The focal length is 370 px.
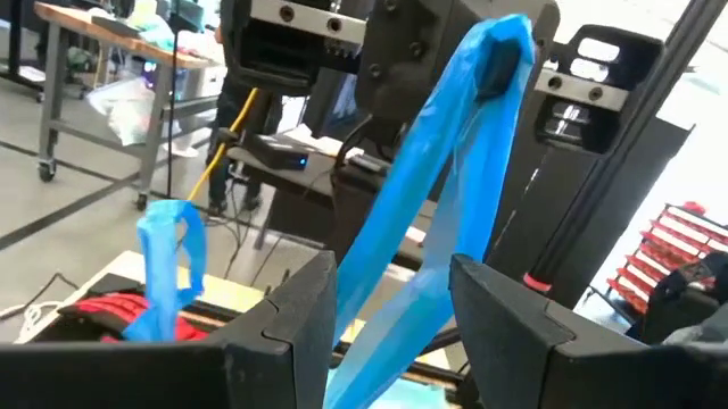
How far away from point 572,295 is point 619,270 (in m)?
1.086

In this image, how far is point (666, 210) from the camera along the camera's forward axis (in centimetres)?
335.1

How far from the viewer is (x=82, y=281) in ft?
5.583

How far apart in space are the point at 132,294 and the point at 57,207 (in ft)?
6.801

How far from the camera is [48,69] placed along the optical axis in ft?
6.671

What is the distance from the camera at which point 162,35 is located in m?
2.104

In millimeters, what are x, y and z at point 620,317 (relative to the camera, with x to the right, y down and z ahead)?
(2293, 992, 3301)

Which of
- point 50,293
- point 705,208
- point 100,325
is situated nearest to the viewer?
point 100,325

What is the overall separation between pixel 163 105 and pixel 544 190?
2.544 meters

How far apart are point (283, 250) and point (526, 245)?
1.757 metres

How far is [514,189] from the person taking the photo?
8.440ft

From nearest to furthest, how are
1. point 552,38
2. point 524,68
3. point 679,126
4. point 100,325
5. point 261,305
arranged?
point 261,305
point 524,68
point 552,38
point 100,325
point 679,126

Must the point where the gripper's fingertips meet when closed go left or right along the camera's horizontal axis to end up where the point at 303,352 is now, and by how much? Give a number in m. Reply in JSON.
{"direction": "left", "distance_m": 0.021}

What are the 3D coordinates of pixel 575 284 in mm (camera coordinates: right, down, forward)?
(1623, 598, 2858)

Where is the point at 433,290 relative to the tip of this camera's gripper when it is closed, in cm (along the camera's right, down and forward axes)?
(1.3, 0.9, 1.6)

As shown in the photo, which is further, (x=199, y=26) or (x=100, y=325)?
(x=199, y=26)

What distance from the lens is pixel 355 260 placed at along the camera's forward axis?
115 millimetres

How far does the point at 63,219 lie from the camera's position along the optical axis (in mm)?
2039

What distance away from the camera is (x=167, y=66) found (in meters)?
2.104

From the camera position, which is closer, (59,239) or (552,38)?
(552,38)

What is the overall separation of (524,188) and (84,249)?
2.674 m

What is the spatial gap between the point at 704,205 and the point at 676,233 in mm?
331

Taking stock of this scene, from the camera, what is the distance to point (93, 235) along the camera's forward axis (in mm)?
2015

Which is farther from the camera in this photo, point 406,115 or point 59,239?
point 59,239

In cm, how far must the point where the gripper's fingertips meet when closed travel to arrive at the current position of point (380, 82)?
8.1

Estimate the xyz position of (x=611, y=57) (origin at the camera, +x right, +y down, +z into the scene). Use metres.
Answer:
(0.113, -0.069, 0.168)

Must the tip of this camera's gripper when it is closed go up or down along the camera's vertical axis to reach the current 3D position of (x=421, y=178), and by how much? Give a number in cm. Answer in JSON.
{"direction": "up", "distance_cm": 2.7}
